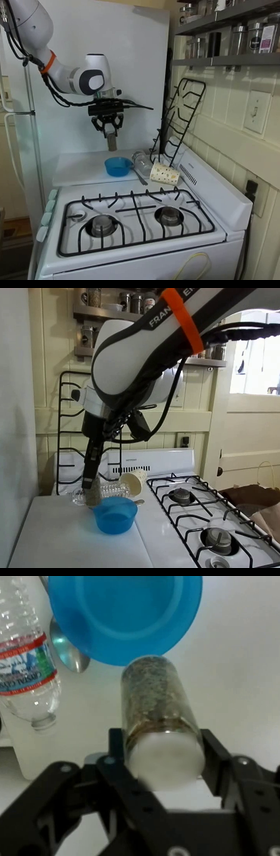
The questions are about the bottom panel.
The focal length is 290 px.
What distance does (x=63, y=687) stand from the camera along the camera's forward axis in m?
0.32

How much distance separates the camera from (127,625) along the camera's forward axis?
0.28m

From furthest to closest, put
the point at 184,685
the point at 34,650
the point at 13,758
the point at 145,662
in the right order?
the point at 13,758 > the point at 184,685 > the point at 34,650 > the point at 145,662

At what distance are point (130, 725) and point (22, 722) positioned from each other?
23.9 centimetres

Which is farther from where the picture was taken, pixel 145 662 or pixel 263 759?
pixel 263 759

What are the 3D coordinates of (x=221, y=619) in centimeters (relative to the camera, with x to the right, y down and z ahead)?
(7.5, -9.0, 28.0)

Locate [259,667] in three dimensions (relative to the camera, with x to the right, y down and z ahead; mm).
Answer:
(118, -48, 302)

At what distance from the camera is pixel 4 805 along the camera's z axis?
358 mm

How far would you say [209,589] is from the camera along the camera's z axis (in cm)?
26.7

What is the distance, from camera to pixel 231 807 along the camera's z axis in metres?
0.11

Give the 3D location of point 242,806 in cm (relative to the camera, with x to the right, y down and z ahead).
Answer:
(3.2, 2.9, 9.4)

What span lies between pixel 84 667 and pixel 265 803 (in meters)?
0.22

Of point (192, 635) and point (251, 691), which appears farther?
point (251, 691)

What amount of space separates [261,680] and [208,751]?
0.618 ft

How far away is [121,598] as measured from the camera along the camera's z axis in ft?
0.88

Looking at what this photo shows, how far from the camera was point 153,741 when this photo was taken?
0.13 metres

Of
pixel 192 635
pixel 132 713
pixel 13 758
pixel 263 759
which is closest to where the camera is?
pixel 132 713

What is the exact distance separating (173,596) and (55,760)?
244 millimetres

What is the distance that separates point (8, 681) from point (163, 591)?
162 millimetres

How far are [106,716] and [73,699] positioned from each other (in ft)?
0.14

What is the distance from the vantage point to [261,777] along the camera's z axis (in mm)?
118

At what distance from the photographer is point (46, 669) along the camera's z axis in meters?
0.26

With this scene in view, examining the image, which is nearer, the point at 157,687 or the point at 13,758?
the point at 157,687
